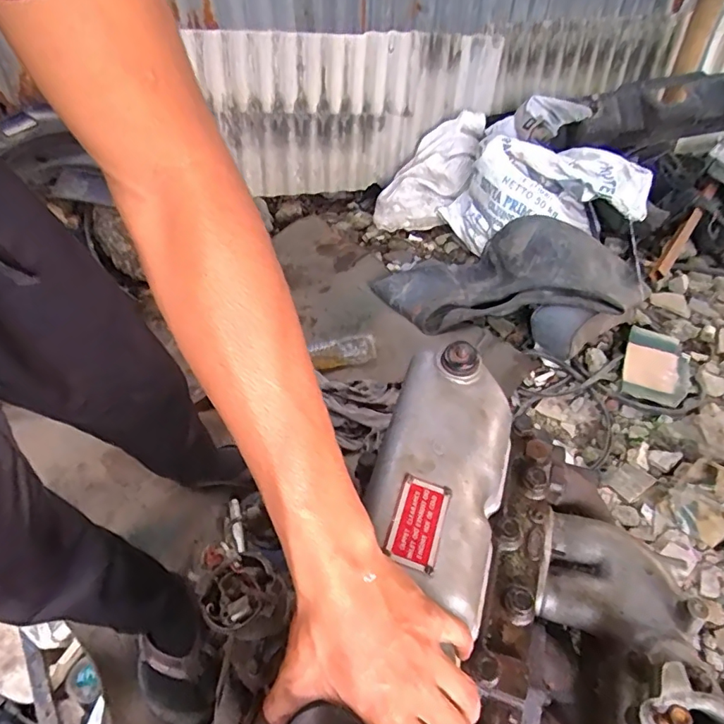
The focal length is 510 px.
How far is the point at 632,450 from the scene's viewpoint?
117.1cm

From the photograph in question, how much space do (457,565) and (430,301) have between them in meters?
1.13

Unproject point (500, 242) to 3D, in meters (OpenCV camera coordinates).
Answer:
(0.400, -0.347, 1.478)

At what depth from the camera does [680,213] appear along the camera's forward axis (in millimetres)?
1574

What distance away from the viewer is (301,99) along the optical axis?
5.350ft

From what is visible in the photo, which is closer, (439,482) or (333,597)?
(333,597)

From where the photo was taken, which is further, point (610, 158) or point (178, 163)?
point (610, 158)

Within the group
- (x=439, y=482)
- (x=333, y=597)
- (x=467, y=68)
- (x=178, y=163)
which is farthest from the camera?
(x=467, y=68)

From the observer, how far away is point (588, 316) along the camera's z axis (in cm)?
129.2

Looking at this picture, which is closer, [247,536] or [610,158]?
[247,536]

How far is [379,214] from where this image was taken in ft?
5.91

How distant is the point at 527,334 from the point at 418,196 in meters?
0.67

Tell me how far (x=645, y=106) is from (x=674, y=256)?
47.3 cm

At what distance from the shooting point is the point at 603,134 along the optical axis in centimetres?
164.3

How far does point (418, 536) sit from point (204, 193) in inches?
10.65

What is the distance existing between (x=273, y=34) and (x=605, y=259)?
3.762 ft

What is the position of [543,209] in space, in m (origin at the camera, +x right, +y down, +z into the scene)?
(0.505, -0.424, 1.423)

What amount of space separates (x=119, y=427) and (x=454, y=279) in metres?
1.08

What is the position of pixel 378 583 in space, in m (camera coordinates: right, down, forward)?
(0.010, 0.131, 0.305)

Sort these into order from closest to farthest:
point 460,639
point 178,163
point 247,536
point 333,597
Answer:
point 178,163 → point 333,597 → point 460,639 → point 247,536

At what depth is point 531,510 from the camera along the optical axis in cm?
47.0

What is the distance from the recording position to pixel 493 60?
169.4cm

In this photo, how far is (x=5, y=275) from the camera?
1.586ft
